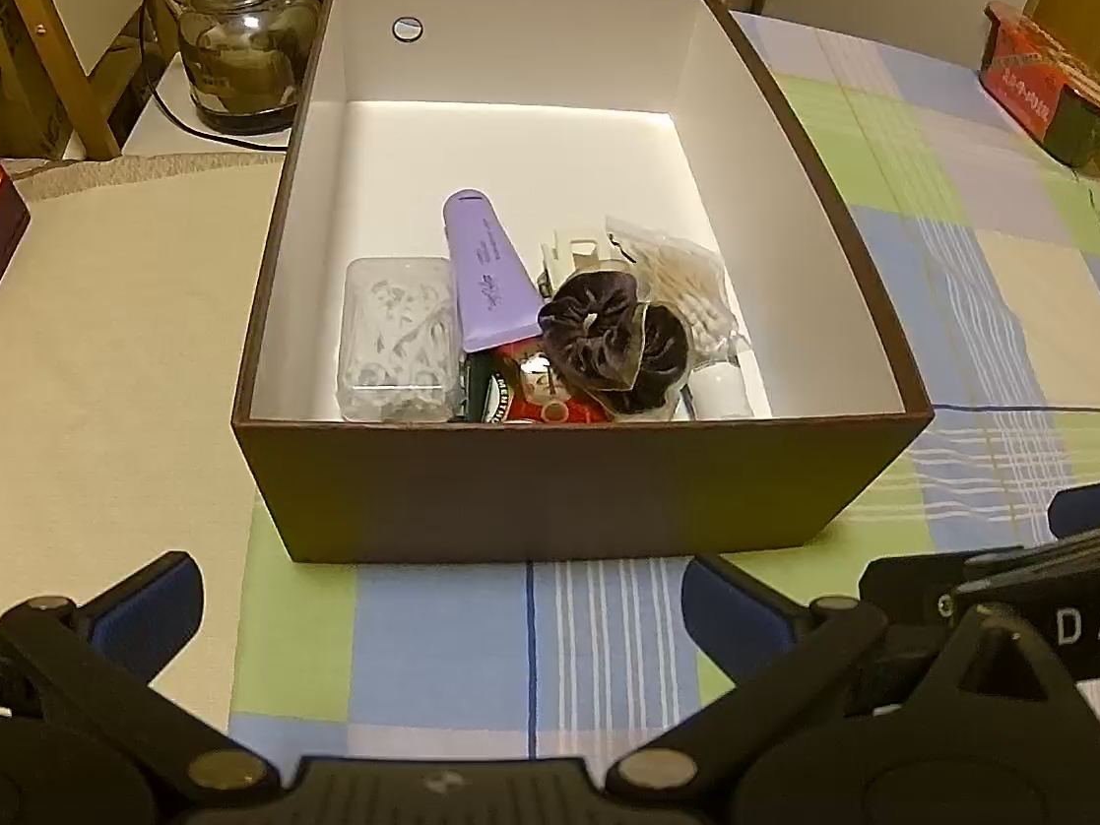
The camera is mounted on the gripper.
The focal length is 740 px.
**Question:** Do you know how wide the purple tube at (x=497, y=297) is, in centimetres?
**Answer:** 3.5 centimetres

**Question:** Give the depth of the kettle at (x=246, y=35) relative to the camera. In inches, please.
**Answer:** 35.8 inches

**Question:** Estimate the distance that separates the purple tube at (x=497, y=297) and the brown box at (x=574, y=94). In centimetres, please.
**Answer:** 21.7 centimetres

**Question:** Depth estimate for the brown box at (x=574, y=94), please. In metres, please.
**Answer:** 0.488 metres

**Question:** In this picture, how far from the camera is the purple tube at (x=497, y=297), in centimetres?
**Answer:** 36.1 centimetres

